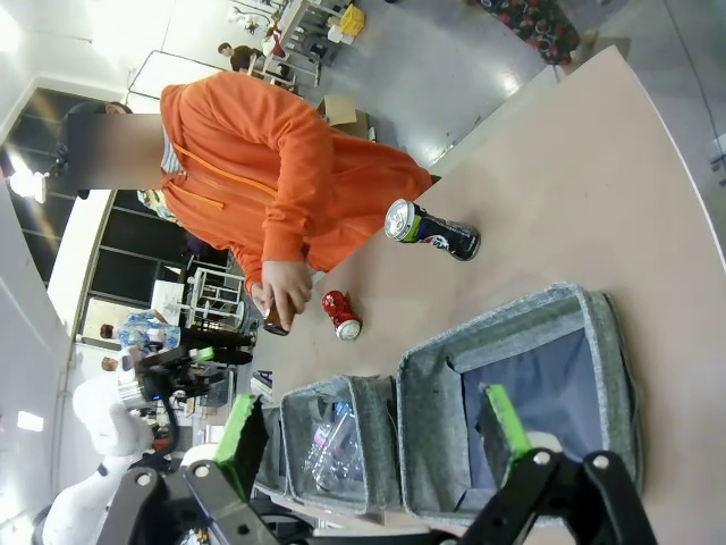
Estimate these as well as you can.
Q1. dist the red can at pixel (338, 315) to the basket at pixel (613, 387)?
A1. 61.2 centimetres

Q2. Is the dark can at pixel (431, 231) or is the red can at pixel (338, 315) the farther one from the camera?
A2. the red can

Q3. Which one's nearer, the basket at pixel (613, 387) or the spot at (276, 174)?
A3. the basket at pixel (613, 387)

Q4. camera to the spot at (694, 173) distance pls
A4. 93.9 centimetres

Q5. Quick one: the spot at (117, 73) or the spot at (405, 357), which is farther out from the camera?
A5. the spot at (117, 73)

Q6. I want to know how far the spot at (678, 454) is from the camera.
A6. 26.8 centimetres

